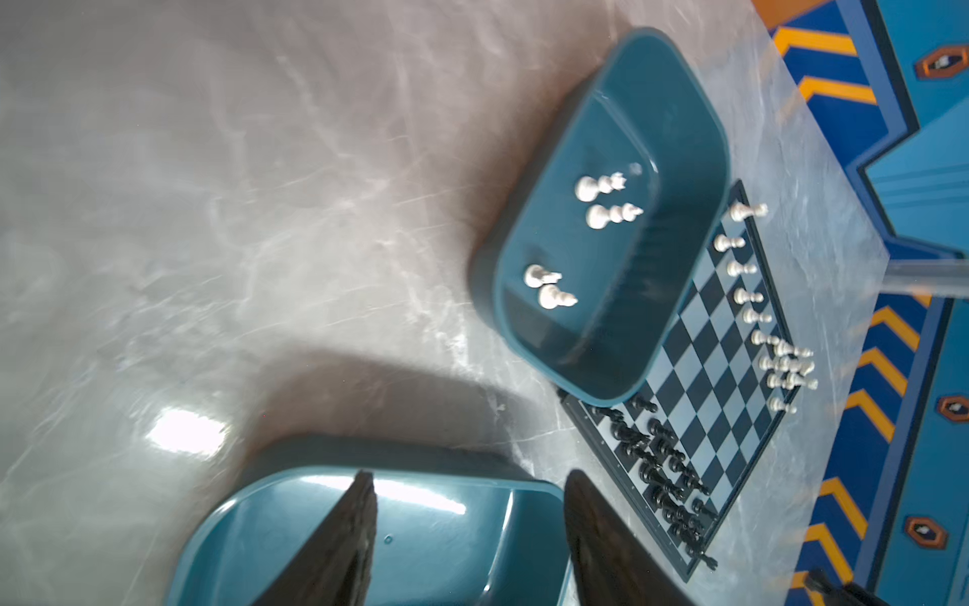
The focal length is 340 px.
The estimated depth of the pawn at (724, 243) from the camera is 36.4 cm.
The pawn at (724, 243) lies to the gripper's right.
